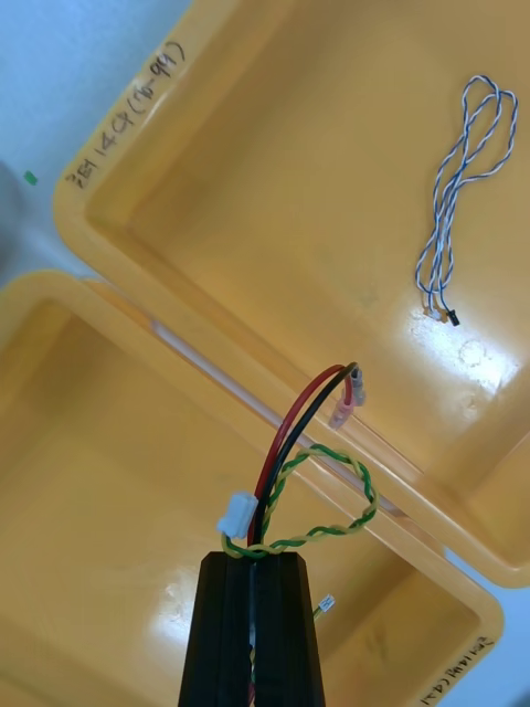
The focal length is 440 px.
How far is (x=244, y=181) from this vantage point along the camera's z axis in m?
0.264

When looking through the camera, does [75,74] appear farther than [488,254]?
No

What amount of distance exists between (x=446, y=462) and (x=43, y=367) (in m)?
0.282

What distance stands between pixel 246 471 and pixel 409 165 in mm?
224

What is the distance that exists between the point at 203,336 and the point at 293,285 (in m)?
0.085

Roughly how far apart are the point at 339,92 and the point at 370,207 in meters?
0.069

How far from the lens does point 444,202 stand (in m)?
0.272

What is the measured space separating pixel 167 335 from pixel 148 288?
0.025m

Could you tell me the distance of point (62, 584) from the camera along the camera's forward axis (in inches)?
12.14

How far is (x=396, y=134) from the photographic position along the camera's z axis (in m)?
0.263

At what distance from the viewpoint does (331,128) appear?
0.856ft

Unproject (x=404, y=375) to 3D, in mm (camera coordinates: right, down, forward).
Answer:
(101, 15, 294)

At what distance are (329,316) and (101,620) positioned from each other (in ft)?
0.900

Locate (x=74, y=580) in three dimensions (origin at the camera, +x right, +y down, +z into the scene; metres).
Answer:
(-0.129, 0.162, 0.308)

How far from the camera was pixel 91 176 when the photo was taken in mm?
198

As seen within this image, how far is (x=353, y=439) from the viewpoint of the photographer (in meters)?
0.243

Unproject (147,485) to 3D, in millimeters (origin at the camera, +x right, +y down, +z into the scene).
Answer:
(-74, 90, 297)

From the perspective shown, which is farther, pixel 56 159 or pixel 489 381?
pixel 489 381

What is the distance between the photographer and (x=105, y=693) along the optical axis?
32.7 cm

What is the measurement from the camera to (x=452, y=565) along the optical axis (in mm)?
253
